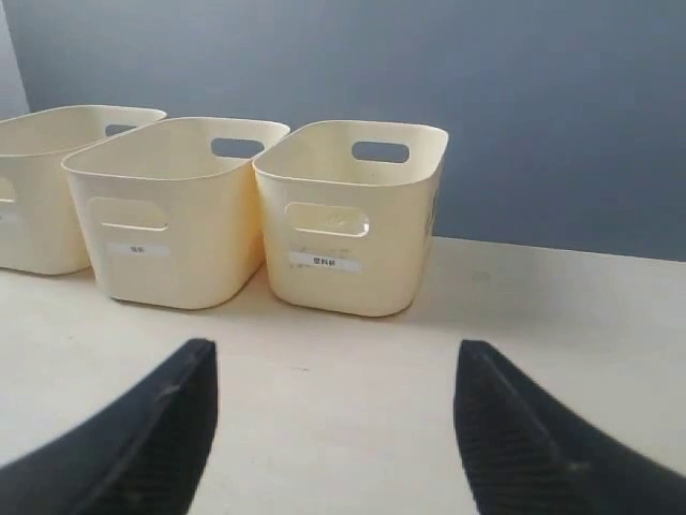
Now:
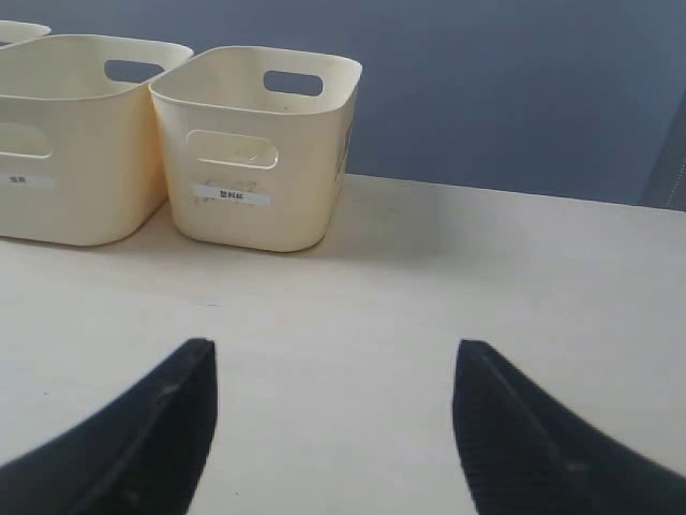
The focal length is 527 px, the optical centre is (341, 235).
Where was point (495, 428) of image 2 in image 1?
on the gripper
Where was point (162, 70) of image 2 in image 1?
[262, 147]
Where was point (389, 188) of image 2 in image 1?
[478, 251]
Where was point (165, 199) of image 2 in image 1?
[262, 264]
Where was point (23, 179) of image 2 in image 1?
[141, 249]
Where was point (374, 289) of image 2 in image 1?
hidden
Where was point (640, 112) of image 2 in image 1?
out of view
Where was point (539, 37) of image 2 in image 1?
[632, 96]
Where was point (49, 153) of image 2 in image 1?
[166, 226]
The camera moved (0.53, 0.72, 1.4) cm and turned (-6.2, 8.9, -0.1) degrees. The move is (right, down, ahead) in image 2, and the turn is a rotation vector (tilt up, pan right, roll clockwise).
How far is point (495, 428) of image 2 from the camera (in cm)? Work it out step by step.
In image 1: it moves with the camera, so can't triangulate
Estimated depth ≈ 9.5 cm
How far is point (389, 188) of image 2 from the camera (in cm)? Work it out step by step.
In image 1: (478, 251)
Lens distortion: small
With the camera's turn undone = (478, 251) rotated by (6.2, -8.9, 0.1) degrees = (394, 194)
Disparity in y = 194 - 188 = 6 px, too small to triangulate
Estimated depth ≈ 66.7 cm
